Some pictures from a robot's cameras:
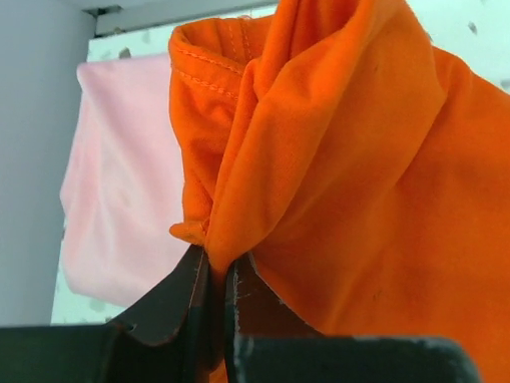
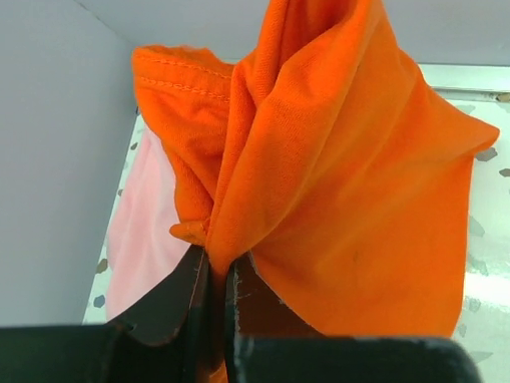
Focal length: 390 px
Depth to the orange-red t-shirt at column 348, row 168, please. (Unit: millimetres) 149 millimetres
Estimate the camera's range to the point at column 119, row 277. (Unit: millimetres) 362 millimetres
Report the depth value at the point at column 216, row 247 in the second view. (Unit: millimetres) 110 millimetres
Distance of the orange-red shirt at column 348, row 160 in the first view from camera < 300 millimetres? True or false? True
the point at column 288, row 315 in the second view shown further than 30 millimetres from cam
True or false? True
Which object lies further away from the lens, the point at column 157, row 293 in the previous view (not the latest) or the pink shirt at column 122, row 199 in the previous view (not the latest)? The pink shirt at column 122, row 199 in the previous view (not the latest)
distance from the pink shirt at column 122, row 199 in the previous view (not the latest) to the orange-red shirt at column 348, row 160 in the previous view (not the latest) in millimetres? 238 millimetres
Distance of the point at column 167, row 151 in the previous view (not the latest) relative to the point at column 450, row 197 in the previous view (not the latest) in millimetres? 211 millimetres
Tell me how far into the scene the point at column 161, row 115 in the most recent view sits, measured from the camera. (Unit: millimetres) 131 millimetres
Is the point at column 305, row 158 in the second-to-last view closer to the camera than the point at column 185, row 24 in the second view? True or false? True
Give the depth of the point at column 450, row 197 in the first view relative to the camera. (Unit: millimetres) 190 millimetres
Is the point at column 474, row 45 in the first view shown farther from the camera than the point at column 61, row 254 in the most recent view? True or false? False
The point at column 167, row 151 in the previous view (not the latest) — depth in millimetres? 316 millimetres
